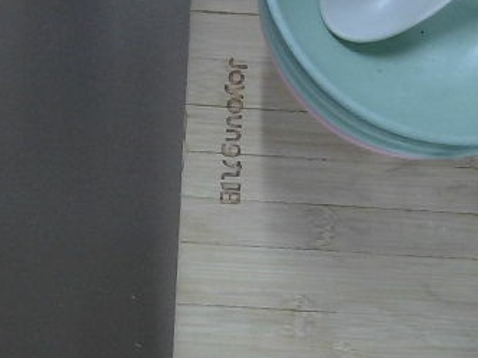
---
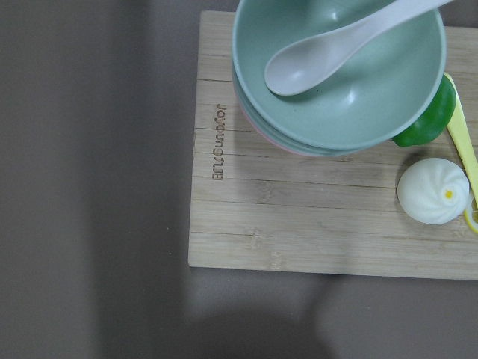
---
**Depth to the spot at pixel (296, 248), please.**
Depth: 12.8 in.

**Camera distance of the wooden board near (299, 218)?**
It's 12.8 in away.

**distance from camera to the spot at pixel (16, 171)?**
Its depth is about 13.2 in.

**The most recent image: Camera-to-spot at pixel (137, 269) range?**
It's about 13.4 in away.

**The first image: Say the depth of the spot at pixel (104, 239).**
13.4 in or so.

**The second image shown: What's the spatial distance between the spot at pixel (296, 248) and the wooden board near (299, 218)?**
It's about 1.1 in.

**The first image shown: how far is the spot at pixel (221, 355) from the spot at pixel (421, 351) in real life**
Approximately 3.9 in.

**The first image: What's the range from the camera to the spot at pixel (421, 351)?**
Around 12.6 in.

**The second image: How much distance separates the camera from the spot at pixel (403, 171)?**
Close to 12.8 in.

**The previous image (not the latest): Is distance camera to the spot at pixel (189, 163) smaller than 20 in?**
Yes

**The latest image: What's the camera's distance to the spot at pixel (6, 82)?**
Looks like 13.0 in.

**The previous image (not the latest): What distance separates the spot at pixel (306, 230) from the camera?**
It's roughly 12.6 in from the lens.

